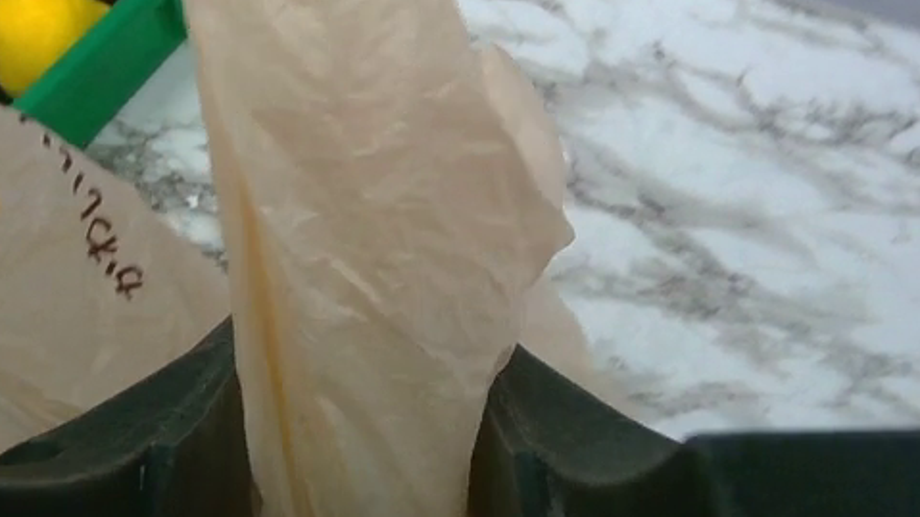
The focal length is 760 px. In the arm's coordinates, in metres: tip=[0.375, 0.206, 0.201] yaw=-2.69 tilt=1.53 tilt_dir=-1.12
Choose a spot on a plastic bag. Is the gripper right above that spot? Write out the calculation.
Plastic bag: at (387, 166)
Going straight down, the gripper lands at: (364, 309)
Gap right in the picture ≈ 0.006 m
Gap up in the picture ≈ -0.014 m (measured parallel to the ground, though from here the point appears above the landing spot)
Picture right, in the arm's axes = (cos(yaw), sin(yaw)) = (cos(-2.69), sin(-2.69)) = (-0.900, -0.436)
Picture up, in the arm's axes = (-sin(yaw), cos(yaw)) = (0.436, -0.900)
Move = gap right × picture right + gap up × picture up = 0.006 × (-0.900, -0.436) + (-0.014) × (0.436, -0.900) = (-0.012, 0.010) m
Goal = tip + move = (0.375, 0.206) + (-0.012, 0.010) = (0.363, 0.216) m
Distance to move = √((-0.012)² + 0.010²) = 0.016 m
Lined up (within 0.02 m)? 0.016 < 0.02, so yes
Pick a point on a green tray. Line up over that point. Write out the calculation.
Green tray: at (110, 62)
Going straight down, the gripper lands at: (364, 309)
Gap right in the picture ≈ -0.145 m
Gap up in the picture ≈ 0.234 m
Picture right, in the arm's axes = (cos(yaw), sin(yaw)) = (cos(-2.69), sin(-2.69)) = (-0.900, -0.436)
Picture up, in the arm's axes = (-sin(yaw), cos(yaw)) = (0.436, -0.900)
Move = gap right × picture right + gap up × picture up = -0.145 × (-0.900, -0.436) + 0.234 × (0.436, -0.900) = (0.233, -0.147) m
Goal = tip + move = (0.375, 0.206) + (0.233, -0.147) = (0.608, 0.059) m
Distance to move = √(0.233² + (-0.147)²) = 0.275 m
Lined up before moving (within 0.02 m)? 0.275 ≥ 0.02, so no
